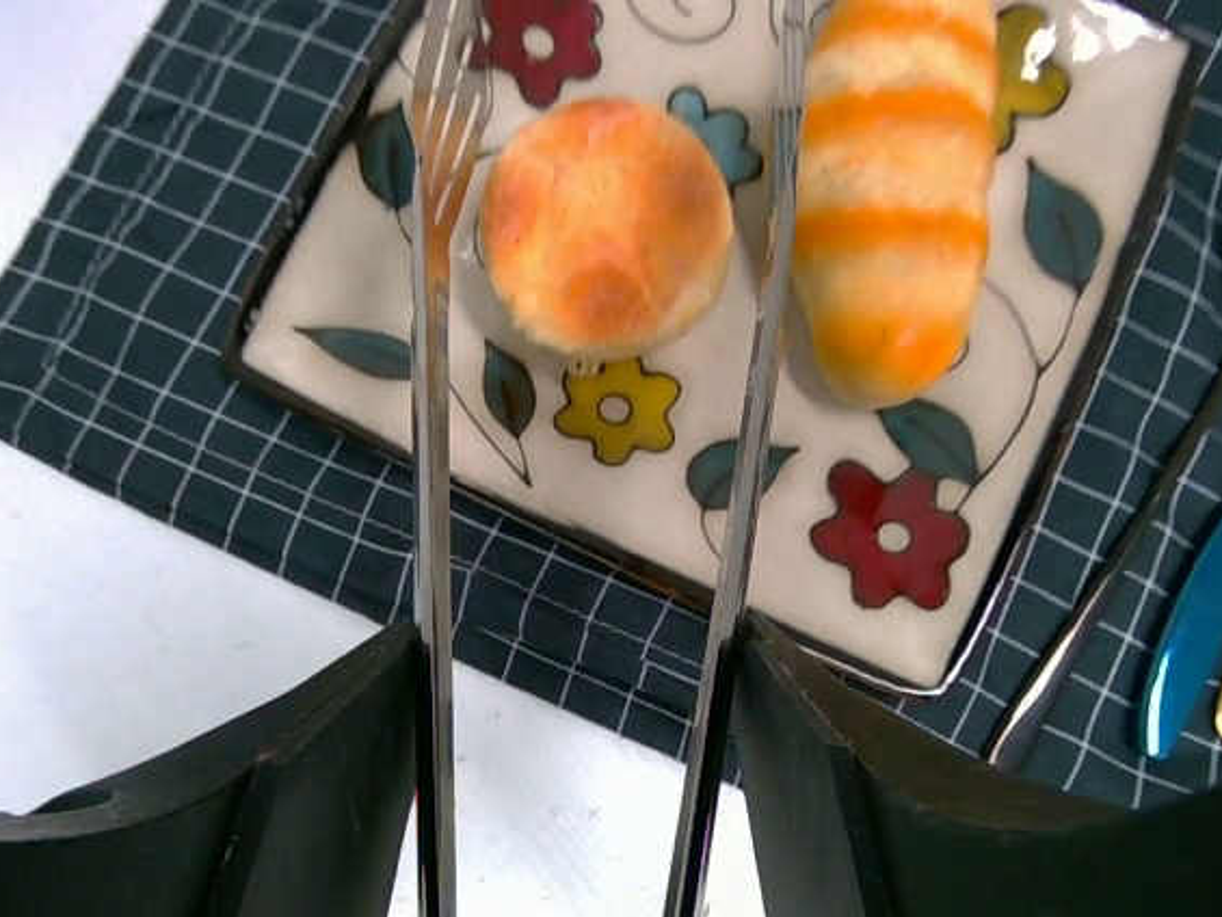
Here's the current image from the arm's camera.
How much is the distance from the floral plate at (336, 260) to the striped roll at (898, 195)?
14.6cm
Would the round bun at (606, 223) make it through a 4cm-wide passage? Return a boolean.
False
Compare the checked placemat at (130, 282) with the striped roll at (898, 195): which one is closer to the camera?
The striped roll
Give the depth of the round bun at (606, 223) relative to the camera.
20.1cm
